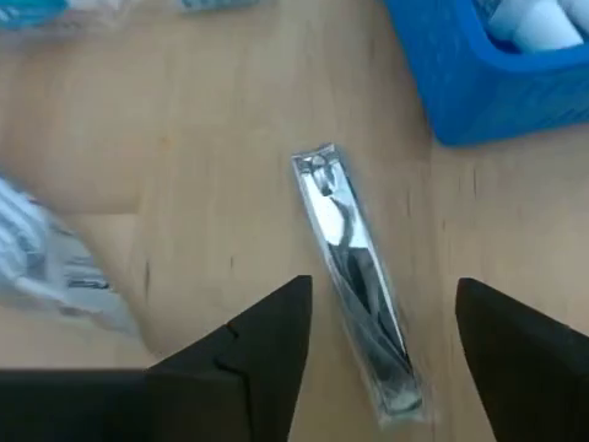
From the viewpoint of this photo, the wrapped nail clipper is 11 cm away.
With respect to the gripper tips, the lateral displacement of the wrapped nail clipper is 1 cm left.
